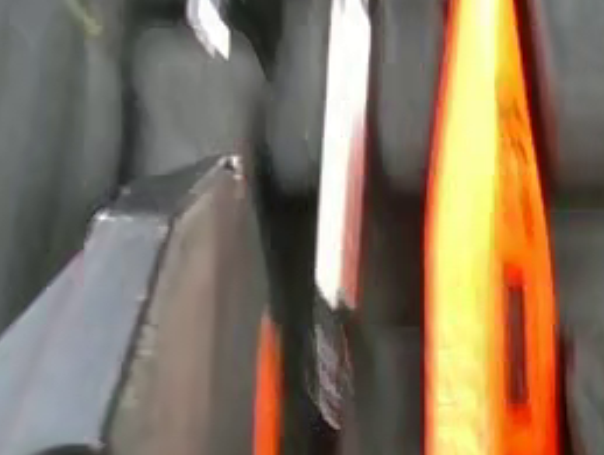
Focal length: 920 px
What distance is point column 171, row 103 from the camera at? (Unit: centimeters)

13.1 cm.

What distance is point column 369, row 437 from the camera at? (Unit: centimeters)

11.9 cm.

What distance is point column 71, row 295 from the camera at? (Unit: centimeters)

11.1 cm.

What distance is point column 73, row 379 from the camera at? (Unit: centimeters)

9.2 cm.

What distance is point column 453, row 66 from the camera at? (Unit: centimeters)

12.5 cm.

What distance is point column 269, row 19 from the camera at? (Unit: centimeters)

13.7 cm.

